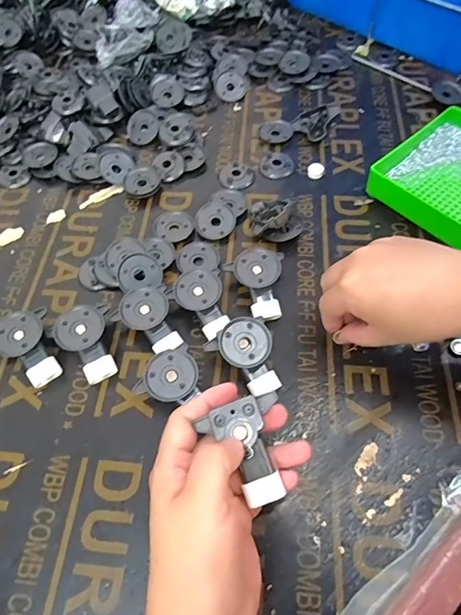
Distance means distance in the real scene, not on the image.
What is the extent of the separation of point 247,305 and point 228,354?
0.069m

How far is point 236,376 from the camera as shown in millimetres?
362

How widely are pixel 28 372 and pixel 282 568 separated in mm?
257

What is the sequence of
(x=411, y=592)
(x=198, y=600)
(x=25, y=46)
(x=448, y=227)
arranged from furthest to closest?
(x=25, y=46) > (x=448, y=227) > (x=411, y=592) > (x=198, y=600)

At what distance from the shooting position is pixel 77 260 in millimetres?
438

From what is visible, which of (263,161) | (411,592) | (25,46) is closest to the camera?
(411,592)

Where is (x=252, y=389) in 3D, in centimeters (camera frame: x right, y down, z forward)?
(1.9, 6.8, 34.4)

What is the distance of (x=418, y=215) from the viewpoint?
1.355 feet

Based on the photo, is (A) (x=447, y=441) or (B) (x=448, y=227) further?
(B) (x=448, y=227)

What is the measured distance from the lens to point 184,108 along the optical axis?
0.549m

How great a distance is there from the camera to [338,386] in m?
0.354

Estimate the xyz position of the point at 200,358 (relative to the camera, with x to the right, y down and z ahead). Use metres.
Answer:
(-0.027, 0.046, 0.371)

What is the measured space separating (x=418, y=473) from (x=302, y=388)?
0.352ft

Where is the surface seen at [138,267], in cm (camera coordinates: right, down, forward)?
(-8.9, -3.9, 40.4)

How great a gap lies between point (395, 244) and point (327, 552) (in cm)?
22.5

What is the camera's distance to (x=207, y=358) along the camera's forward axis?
0.371m

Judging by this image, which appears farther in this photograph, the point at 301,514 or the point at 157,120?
the point at 157,120

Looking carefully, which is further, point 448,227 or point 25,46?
point 25,46

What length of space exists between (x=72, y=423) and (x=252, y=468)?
169 millimetres

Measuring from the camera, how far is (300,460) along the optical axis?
27.1 cm

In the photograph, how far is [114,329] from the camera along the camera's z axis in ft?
1.277

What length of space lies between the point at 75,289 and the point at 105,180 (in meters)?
0.145

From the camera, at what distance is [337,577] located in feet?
0.935
